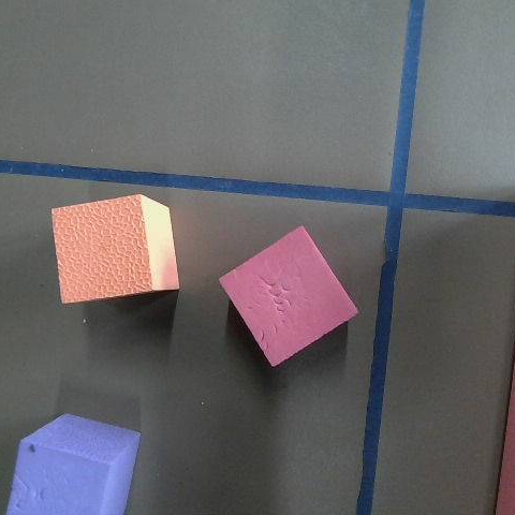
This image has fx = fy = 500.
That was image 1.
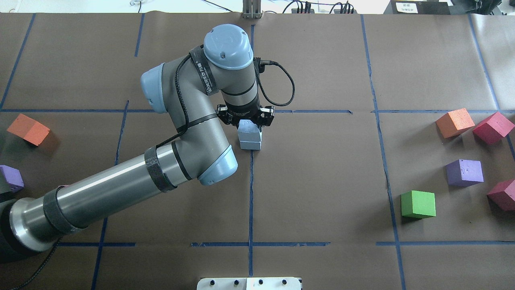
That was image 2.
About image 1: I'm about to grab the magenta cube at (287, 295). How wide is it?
59 millimetres
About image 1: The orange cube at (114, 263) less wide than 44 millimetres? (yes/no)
no
